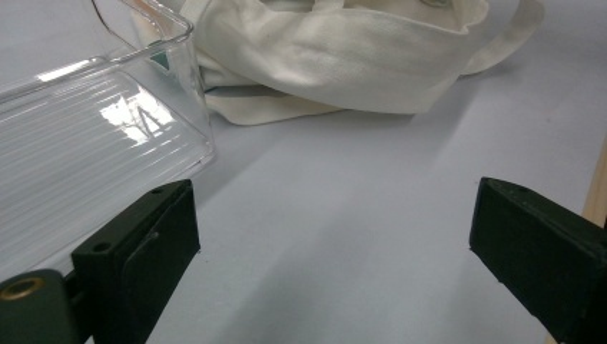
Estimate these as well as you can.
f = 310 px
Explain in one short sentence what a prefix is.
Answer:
A prefix is a group of letters added to the start of a word to change its meaning.
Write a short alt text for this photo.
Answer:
Open gripper above a pale tabletop
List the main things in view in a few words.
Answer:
Cream cloth bag, clear plastic container, dark gripper jaws, pale table
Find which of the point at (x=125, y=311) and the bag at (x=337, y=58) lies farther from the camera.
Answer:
The bag at (x=337, y=58).
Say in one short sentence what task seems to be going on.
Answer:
A gripper with open jaws seems to be getting ready to handle something on the table, perhaps the bag or the clear container.
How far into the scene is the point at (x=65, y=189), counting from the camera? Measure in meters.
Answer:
Roughly 0.167 m.
